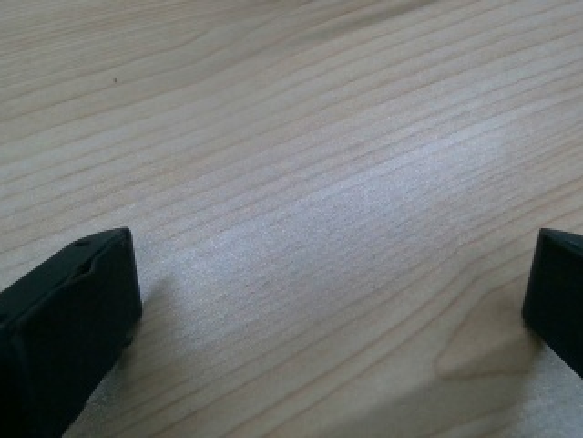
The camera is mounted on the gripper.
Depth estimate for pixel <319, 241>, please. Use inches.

Its depth is about 4.2 in.

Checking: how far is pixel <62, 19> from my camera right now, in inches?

5.7 in from the camera.

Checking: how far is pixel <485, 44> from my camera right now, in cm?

I'd estimate 14.0 cm.

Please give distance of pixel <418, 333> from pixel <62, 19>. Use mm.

161 mm

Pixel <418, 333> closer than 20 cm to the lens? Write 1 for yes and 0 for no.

1

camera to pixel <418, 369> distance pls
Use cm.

Around 9.3 cm.

